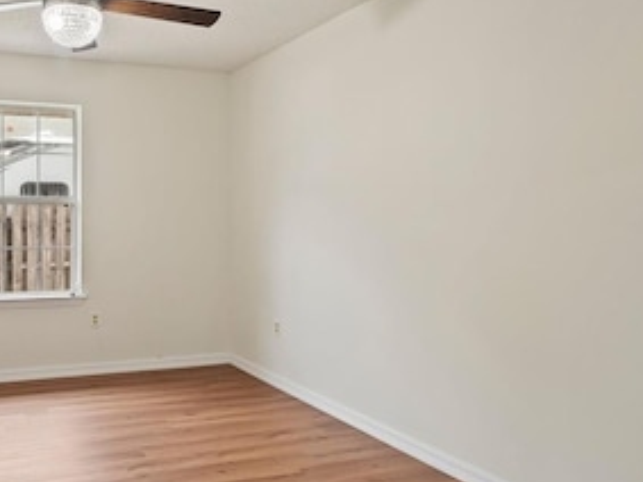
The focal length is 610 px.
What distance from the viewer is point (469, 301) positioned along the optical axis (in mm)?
3182

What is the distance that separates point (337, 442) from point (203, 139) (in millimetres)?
2742

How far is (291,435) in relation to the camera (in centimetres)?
362

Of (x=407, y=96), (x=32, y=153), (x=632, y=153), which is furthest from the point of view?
(x=32, y=153)

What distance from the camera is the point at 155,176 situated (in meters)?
4.92

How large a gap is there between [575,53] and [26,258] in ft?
12.5

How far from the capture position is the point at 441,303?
332 cm

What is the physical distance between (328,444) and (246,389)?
1122 mm

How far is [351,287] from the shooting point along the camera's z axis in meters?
3.94

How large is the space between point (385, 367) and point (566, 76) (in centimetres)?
176

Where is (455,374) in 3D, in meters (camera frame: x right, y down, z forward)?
(0.59, 0.64, 3.25)

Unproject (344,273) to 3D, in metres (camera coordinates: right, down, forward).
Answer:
(0.09, 0.20, 3.99)

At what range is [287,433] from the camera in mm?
3656

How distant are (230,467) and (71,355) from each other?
209 centimetres

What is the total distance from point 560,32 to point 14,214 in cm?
372

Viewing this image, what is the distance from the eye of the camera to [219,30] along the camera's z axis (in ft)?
13.4

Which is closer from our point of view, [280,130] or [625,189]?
[625,189]

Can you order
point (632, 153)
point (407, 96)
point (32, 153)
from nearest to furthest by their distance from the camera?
point (632, 153) < point (407, 96) < point (32, 153)

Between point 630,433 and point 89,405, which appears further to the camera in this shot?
point 89,405

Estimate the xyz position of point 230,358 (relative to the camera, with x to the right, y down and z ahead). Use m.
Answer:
(-0.82, 1.01, 5.28)

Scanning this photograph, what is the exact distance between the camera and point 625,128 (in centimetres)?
257

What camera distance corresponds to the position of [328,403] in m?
4.11

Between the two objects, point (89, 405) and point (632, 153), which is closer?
point (632, 153)
